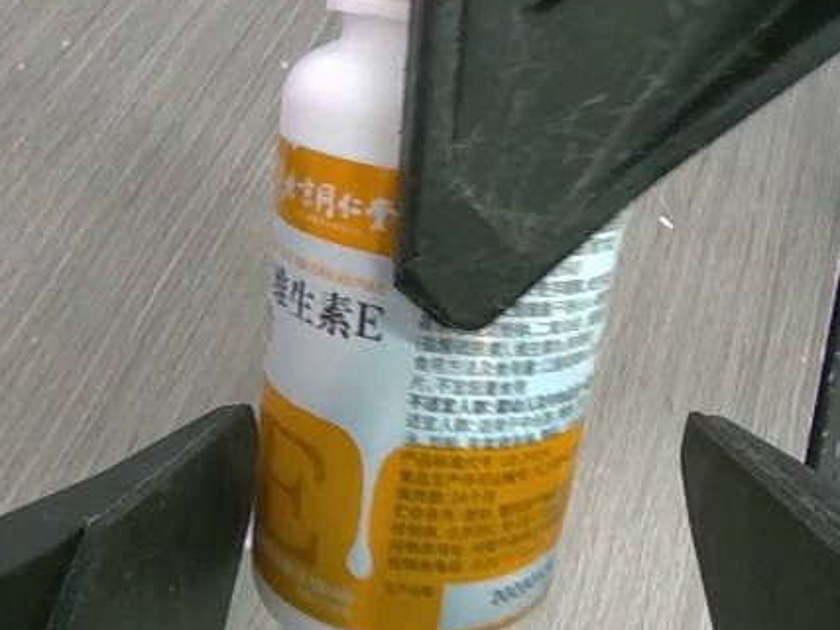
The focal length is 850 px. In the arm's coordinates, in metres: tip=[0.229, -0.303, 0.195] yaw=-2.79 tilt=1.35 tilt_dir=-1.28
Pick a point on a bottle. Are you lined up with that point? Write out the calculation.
Bottle: at (408, 441)
Where the gripper would land if lowered straight down: (465, 429)
Gap right in the picture ≈ -0.016 m
Gap up in the picture ≈ -0.014 m
Picture right, in the arm's axes = (cos(yaw), sin(yaw)) = (cos(-2.79), sin(-2.79)) = (-0.939, -0.344)
Picture up, in the arm's axes = (-sin(yaw), cos(yaw)) = (0.344, -0.939)
Move = gap right × picture right + gap up × picture up = -0.016 × (-0.939, -0.344) + (-0.014) × (0.344, -0.939) = (0.010, 0.019) m
Target = tip + move = (0.229, -0.303) + (0.010, 0.019) = (0.239, -0.284) m
Distance to move = √(0.010² + 0.019²) = 0.021 m
Lined up (within 0.02 m)? 0.021 ≥ 0.02, so no
